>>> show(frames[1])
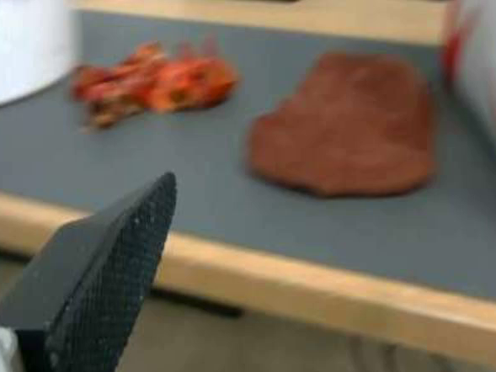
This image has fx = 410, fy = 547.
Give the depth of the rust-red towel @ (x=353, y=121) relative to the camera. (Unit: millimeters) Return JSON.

{"estimate_mm": 324}

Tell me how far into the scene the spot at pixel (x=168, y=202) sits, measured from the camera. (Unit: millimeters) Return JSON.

{"estimate_mm": 123}

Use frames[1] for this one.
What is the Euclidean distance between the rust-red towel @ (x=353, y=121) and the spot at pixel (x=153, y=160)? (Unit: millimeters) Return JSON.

{"estimate_mm": 162}

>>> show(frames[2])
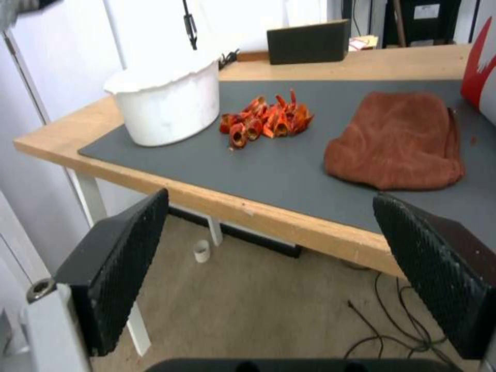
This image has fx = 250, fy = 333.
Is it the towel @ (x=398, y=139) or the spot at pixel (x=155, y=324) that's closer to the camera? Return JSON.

{"estimate": "towel @ (x=398, y=139)"}

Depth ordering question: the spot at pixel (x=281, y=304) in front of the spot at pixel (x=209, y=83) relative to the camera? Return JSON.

{"estimate": false}

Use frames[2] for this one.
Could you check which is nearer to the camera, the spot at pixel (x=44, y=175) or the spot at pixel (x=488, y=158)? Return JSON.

{"estimate": "spot at pixel (x=488, y=158)"}

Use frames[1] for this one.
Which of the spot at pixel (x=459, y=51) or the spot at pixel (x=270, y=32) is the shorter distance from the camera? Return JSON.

{"estimate": "spot at pixel (x=459, y=51)"}

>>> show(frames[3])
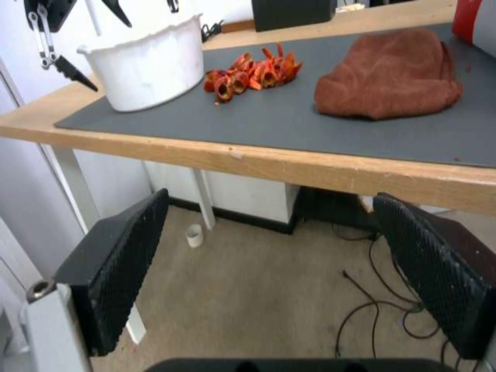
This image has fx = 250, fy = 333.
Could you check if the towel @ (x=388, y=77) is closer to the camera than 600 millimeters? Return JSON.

{"estimate": true}

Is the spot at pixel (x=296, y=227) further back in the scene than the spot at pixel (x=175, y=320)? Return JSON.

{"estimate": true}

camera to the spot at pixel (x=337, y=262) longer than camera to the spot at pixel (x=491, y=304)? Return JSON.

{"estimate": true}

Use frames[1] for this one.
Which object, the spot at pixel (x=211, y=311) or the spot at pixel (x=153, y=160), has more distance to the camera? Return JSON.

{"estimate": "spot at pixel (x=211, y=311)"}

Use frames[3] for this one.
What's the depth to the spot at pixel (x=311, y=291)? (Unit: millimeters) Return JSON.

{"estimate_mm": 1032}

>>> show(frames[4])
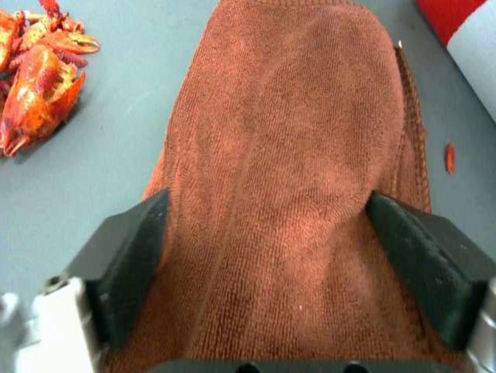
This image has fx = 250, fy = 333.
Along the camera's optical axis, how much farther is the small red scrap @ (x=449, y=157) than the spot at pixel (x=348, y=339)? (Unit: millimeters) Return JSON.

{"estimate_mm": 37}

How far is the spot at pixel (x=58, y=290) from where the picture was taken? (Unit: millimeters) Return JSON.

{"estimate_mm": 68}

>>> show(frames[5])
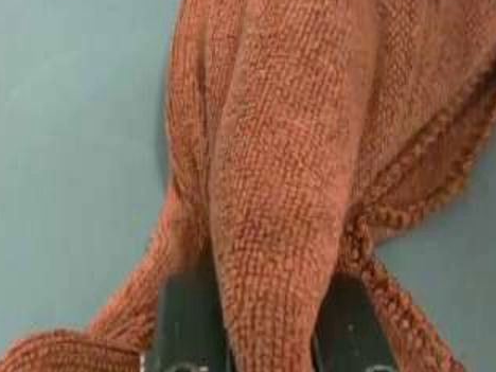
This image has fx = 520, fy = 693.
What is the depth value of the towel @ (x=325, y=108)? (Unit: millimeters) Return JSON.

{"estimate_mm": 111}

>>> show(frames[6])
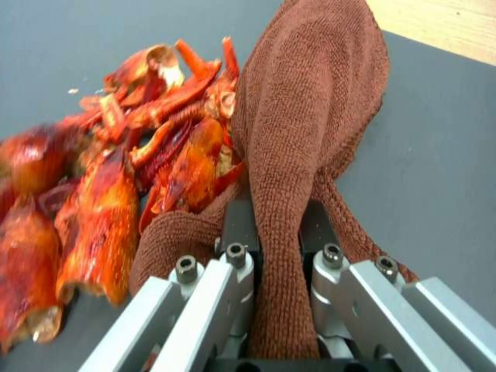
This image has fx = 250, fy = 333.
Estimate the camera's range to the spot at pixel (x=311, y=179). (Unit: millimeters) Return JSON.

{"estimate_mm": 103}

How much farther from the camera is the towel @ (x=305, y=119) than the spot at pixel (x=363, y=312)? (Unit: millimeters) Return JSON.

{"estimate_mm": 35}

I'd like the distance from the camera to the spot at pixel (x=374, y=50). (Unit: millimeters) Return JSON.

{"estimate_mm": 139}

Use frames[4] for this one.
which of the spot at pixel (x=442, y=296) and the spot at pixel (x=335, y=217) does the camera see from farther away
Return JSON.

{"estimate": "spot at pixel (x=335, y=217)"}

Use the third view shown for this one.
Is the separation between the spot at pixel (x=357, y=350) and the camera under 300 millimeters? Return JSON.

{"estimate": false}

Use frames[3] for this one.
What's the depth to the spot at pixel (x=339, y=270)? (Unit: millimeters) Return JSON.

{"estimate_mm": 1067}

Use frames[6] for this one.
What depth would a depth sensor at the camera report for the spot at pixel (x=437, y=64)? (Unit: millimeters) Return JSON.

{"estimate_mm": 218}

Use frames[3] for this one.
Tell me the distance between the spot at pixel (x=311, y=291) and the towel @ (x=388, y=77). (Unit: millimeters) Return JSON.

{"estimate_mm": 866}

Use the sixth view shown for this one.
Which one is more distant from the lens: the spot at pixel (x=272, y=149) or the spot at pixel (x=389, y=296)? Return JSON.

{"estimate": "spot at pixel (x=272, y=149)"}

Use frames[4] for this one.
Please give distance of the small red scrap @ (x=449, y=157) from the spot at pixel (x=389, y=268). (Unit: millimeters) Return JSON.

{"estimate_mm": 65}

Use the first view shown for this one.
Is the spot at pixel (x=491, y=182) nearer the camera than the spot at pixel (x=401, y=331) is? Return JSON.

{"estimate": false}

